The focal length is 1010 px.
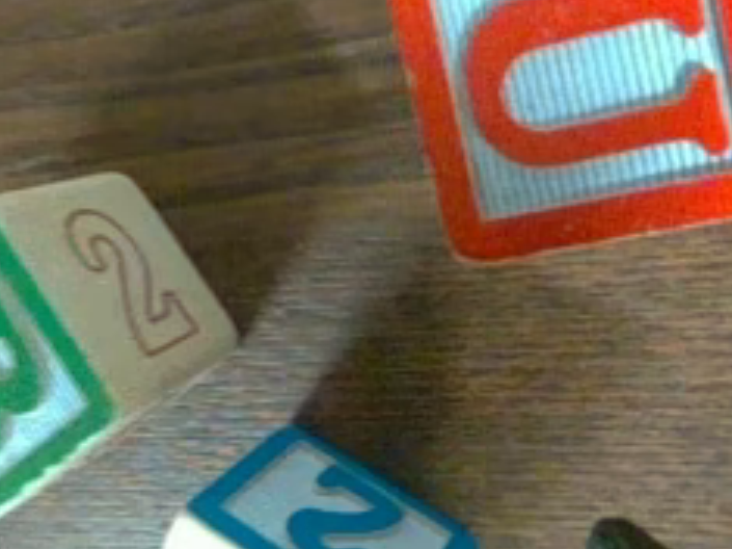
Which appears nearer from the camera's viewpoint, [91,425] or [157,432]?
[91,425]

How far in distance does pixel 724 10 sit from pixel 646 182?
0.59 inches

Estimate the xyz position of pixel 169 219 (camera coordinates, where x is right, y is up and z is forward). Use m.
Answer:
(-0.027, 0.008, 0.137)

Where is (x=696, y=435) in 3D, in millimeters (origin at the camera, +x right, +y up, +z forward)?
(37, -18, 121)

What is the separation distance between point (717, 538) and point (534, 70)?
0.064 m

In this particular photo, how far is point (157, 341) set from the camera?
0.396 ft

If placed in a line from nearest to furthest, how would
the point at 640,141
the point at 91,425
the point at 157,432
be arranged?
the point at 640,141, the point at 91,425, the point at 157,432

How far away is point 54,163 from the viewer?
0.142 meters

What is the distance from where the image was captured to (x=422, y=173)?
0.125 m

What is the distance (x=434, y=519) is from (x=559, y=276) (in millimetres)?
34

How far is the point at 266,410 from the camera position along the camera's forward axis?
0.454 ft

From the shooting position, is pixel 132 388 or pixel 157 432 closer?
pixel 132 388

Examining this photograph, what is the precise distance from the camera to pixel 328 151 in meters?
0.128

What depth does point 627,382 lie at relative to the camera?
12.2 cm

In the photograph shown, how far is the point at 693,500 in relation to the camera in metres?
0.122

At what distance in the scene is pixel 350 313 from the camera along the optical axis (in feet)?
0.431

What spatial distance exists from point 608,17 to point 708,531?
6.6 centimetres

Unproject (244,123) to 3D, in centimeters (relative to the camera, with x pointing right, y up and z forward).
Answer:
(-1.6, 2.0, 13.1)

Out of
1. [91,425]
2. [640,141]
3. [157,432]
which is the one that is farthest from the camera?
[157,432]

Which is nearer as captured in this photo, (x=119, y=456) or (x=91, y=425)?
(x=91, y=425)

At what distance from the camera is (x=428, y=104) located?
3.59 inches

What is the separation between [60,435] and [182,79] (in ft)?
0.162
